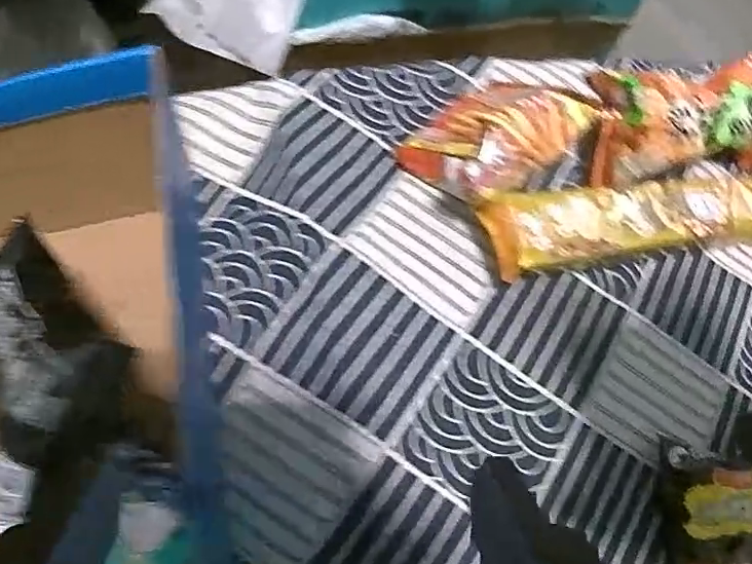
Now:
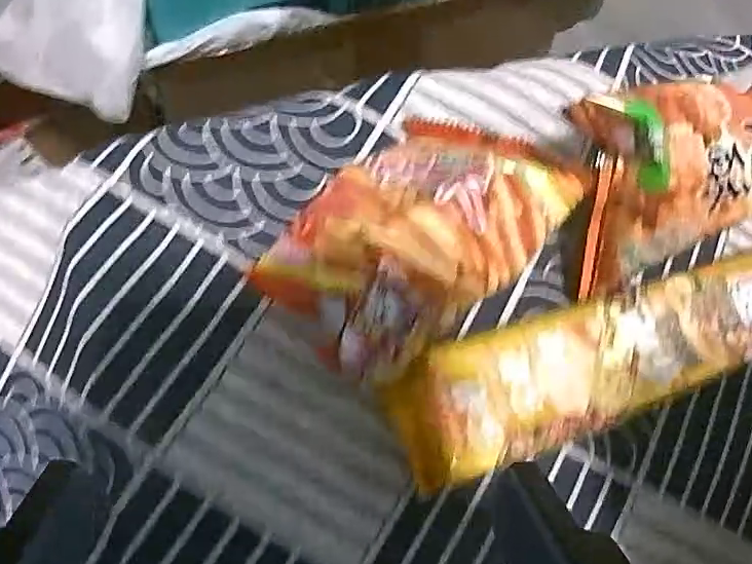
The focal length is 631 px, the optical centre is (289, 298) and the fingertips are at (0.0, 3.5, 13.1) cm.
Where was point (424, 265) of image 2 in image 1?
[513, 135]
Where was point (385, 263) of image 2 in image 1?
[493, 130]
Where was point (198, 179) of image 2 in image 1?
[361, 98]
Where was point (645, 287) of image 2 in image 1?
[632, 185]
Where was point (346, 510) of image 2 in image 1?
[456, 292]
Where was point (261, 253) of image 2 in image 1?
[402, 142]
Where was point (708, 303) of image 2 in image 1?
[671, 200]
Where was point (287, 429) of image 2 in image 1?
[419, 242]
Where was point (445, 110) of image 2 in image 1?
[511, 79]
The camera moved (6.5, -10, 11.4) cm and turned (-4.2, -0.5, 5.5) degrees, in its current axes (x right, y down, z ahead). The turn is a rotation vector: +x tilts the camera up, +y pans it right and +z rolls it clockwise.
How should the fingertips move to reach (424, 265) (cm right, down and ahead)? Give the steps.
Same point in image 1: (513, 135)
Lens distortion: too large to triangulate
Estimated depth ≈ 15.8 cm
Right of the camera = (x − centre x) × depth ÷ focal length = (424 − 289) × 15.8 ÷ 631 = 3.4 cm
Down from the camera = (y − centre y) × depth ÷ focal length = (265 − 298) × 15.8 ÷ 631 = -0.8 cm
Offset = (right, down, depth) − fingertips = (3.4, -0.8, 15.8) − (0.0, 3.5, 13.1) = (3.4, -4.3, 2.7) cm
Between the fingers? no
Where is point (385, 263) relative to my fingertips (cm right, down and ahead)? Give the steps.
Same point in image 1: (493, 130)
Lens distortion: too large to triangulate
Estimated depth ≈ 15.7 cm
Right of the camera = (x − centre x) × depth ÷ focal length = (385 − 289) × 15.7 ÷ 631 = 2.4 cm
Down from the camera = (y − centre y) × depth ÷ focal length = (263 − 298) × 15.7 ÷ 631 = -0.9 cm
Offset = (right, down, depth) − fingertips = (2.4, -0.9, 15.7) − (0.0, 3.5, 13.1) = (2.4, -4.4, 2.6) cm
Between the fingers? no
